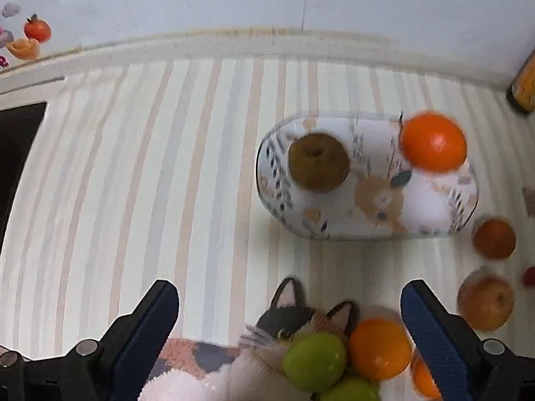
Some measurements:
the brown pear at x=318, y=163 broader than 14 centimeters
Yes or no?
No
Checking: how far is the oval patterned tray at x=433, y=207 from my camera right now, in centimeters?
Approx. 35.4 centimeters
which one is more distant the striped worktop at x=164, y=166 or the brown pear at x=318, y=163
The striped worktop
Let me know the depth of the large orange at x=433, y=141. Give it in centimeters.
Approx. 31.8 centimeters
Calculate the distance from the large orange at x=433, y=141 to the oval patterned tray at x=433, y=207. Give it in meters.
Approx. 0.084 meters
